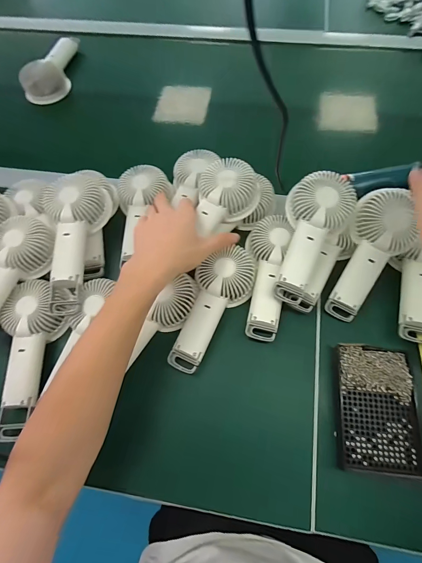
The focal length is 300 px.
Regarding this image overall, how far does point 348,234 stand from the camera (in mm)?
411

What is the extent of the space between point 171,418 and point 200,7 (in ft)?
4.811

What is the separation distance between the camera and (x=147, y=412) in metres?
0.388

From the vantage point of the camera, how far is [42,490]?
26.5 centimetres

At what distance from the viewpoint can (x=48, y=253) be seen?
1.390 ft

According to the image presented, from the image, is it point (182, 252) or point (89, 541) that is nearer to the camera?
point (182, 252)

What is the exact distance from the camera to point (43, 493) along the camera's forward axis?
0.265 meters

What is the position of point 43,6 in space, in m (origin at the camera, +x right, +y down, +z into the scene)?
(-0.459, -0.752, 0.812)

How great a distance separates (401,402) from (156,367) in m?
0.305

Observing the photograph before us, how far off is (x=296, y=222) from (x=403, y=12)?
624 millimetres

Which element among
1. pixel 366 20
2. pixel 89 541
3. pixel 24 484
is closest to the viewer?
pixel 24 484

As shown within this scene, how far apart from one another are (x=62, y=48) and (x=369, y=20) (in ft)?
2.196

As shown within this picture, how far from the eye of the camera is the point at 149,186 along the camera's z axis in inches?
18.16

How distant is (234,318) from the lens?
0.424 m

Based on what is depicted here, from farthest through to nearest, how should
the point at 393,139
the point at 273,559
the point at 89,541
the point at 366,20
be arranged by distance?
the point at 393,139 → the point at 366,20 → the point at 89,541 → the point at 273,559

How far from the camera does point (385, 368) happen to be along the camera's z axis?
360 mm

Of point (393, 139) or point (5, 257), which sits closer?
point (5, 257)

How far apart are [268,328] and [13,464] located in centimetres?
29.3

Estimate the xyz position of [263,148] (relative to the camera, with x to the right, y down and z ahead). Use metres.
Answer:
(0.165, -0.416, 0.921)

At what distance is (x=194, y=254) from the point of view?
0.341m

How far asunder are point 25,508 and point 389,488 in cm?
36.9

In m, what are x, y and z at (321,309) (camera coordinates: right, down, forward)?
(0.154, 0.038, 0.413)
